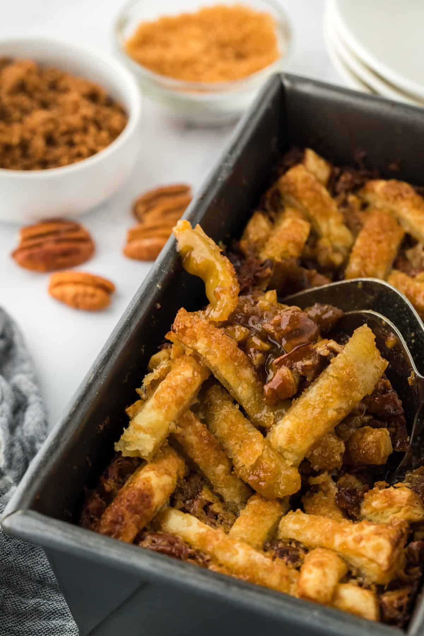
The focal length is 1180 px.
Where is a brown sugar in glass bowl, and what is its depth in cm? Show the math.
Pixel: (207, 43)
Opposite edges: (126, 49), (277, 39)
Size in the image = √((277 − 126)² + (49 − 39)²) = 151 px
True size ≈ 7.4 cm
Depth = focal length × true size / size in the image = 1180 × 7.4 / 151 = 57.8 cm
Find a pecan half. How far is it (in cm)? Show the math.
Pixel: (53, 245)
Opposite edges: (12, 252), (92, 240)
Size in the image = √((92 − 12)² + (252 − 240)²) = 81 px
True size ≈ 3.5 cm
Depth = focal length × true size / size in the image = 1180 × 3.5 / 81 = 51.0 cm
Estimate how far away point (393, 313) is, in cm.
42.4
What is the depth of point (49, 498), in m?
0.36
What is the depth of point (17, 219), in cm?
51.0
